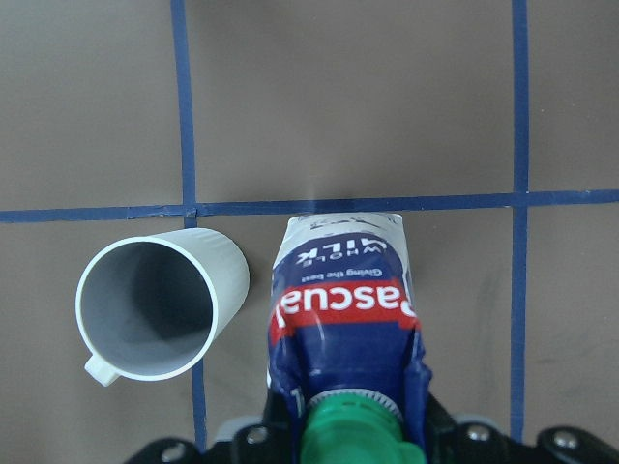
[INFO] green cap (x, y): 353,430
